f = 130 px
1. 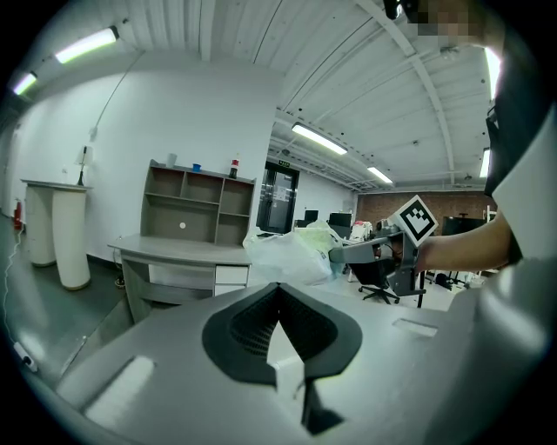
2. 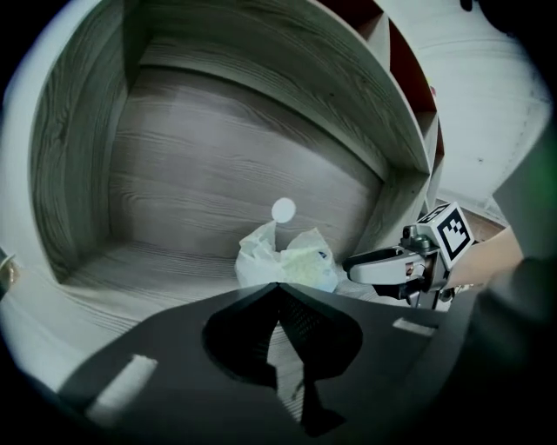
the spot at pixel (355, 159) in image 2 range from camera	0.26 m
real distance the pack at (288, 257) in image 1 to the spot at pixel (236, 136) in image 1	1.31 m
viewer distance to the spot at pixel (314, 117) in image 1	2.02 m
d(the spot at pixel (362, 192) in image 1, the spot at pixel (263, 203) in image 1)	4.29 m
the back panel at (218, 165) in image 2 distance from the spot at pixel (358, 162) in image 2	0.29 m
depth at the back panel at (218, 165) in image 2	0.17 m
